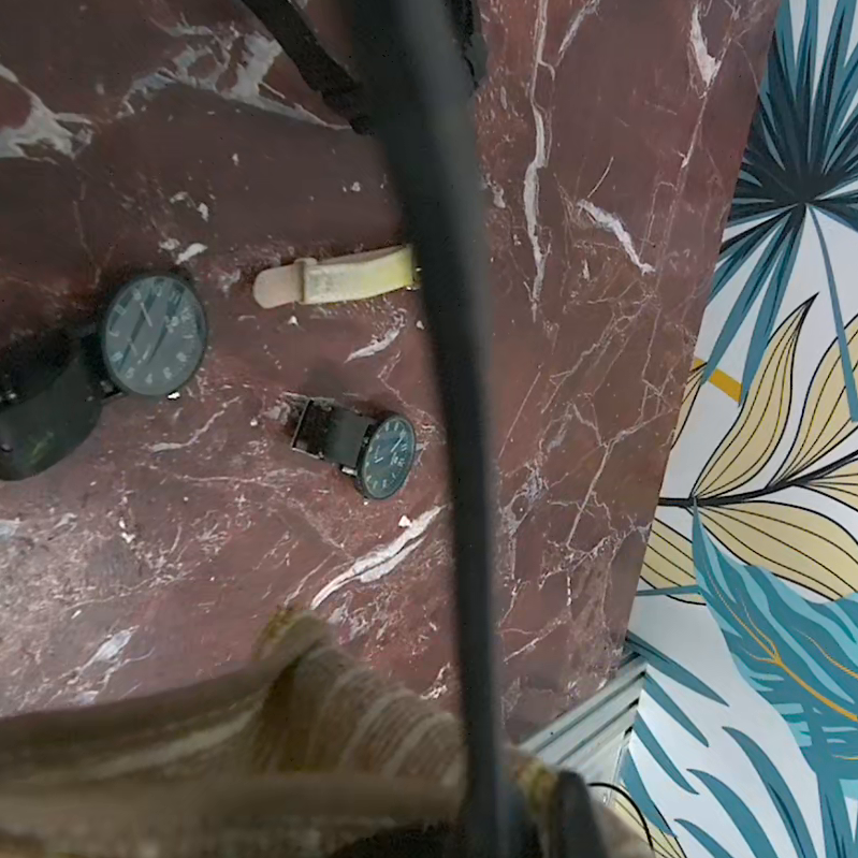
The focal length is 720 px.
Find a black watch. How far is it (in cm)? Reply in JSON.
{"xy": [372, 446], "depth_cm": 33.3}
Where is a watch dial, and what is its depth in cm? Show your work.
Location: (157, 311)
Opposite edges: (153, 275), (153, 396)
Apparent size = 396 - 275 = 121 px
True size: about 3.8 cm
Distance from the camera = focal length * true size / apparent size = 720 * 3.8 / 121 = 22.6 cm
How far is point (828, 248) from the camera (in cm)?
67.2
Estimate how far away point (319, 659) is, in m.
0.146
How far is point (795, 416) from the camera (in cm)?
68.5
